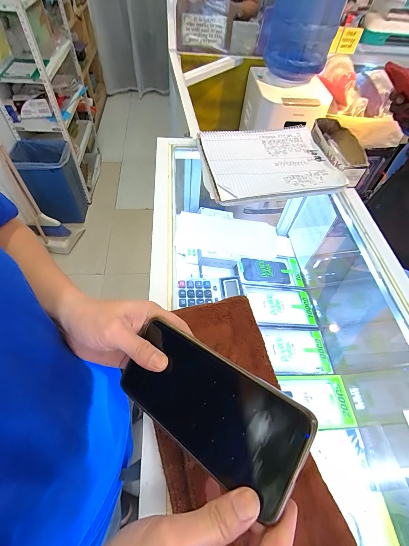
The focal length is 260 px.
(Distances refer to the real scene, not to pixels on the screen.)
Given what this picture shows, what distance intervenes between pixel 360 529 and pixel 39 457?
541mm

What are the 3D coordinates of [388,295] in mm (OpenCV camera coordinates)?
(301, 36, 430)

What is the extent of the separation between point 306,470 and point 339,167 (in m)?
0.513

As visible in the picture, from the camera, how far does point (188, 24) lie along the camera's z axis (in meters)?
1.168

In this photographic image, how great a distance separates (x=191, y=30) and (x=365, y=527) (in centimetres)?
172.1

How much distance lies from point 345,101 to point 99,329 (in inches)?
62.73

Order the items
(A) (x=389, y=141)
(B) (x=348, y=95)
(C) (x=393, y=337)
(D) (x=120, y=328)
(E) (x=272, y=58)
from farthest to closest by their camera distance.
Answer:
(A) (x=389, y=141) > (B) (x=348, y=95) > (E) (x=272, y=58) > (C) (x=393, y=337) > (D) (x=120, y=328)

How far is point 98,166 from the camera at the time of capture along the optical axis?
2.263 metres

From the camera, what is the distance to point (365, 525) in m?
0.453

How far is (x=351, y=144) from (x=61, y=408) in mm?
720

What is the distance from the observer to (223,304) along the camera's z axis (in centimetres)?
36.0

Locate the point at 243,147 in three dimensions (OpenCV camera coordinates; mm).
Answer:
(84, -269, 566)

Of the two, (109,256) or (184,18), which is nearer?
(184,18)

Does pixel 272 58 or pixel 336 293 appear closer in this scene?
pixel 336 293

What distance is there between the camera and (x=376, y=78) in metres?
1.429

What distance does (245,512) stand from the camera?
17.3 centimetres

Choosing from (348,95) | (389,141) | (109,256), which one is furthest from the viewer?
(109,256)

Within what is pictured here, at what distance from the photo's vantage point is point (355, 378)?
58.4cm

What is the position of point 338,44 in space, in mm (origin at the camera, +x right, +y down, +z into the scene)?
(755, -1286, 1486)

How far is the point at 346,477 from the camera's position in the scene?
48.7 cm

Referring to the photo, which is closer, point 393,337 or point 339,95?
point 393,337

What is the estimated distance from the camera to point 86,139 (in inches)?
87.10

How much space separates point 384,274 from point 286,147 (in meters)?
0.331
